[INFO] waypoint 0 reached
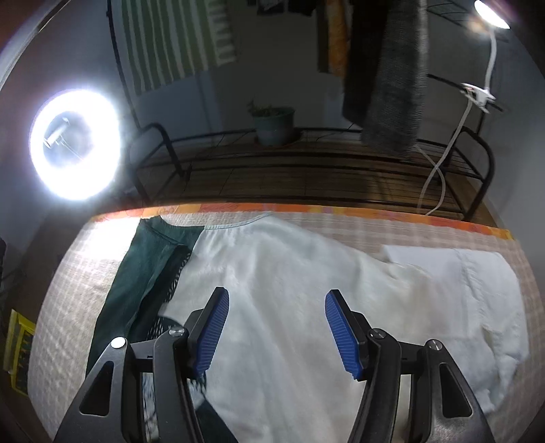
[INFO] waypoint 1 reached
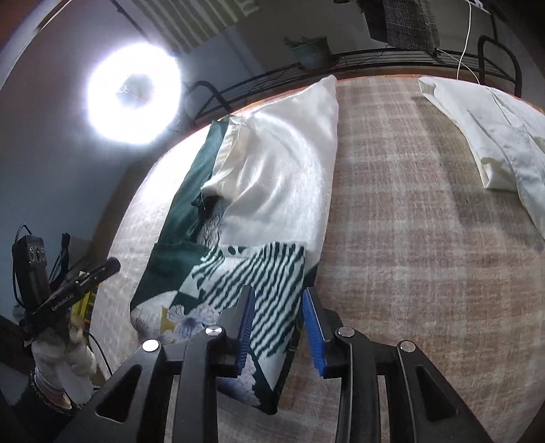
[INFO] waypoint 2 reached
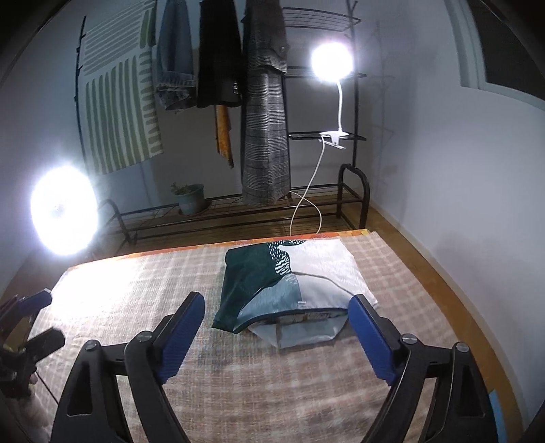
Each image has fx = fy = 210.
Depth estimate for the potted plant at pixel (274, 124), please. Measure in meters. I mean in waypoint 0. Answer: 0.602 metres
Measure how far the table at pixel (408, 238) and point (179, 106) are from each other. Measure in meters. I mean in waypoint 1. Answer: 0.627 metres
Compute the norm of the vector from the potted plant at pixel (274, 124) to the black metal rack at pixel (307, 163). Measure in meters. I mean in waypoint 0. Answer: 0.359 metres
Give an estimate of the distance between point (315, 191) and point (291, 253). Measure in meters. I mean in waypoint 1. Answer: 0.065 metres
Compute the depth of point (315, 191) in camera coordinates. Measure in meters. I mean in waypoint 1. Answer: 0.194 metres
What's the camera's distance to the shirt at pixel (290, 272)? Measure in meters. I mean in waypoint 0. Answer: 0.249 metres
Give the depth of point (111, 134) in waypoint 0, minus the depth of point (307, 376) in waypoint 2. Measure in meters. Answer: 0.041 metres
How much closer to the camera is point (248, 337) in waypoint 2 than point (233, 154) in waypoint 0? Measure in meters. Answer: 0.342 metres
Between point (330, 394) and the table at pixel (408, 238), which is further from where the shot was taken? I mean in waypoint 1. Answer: the table at pixel (408, 238)
